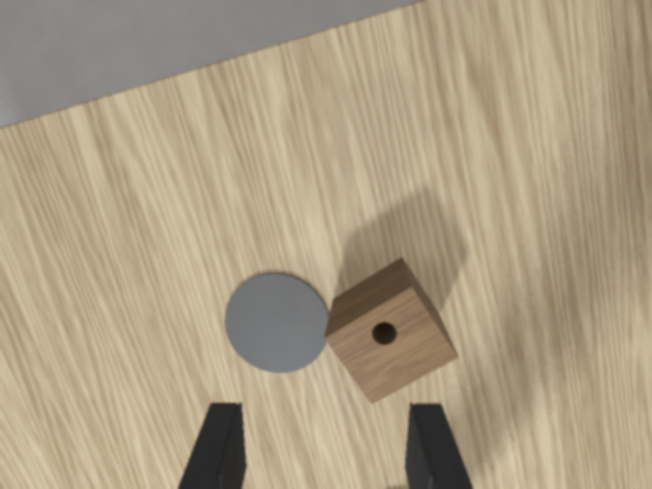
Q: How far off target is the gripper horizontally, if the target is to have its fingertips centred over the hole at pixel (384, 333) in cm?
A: 5cm.
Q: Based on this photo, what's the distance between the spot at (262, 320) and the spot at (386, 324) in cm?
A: 11cm.
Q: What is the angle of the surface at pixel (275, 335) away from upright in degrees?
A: 90 deg.
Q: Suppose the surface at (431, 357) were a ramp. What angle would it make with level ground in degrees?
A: 0 deg.
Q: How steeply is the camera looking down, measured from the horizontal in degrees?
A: 76 deg.
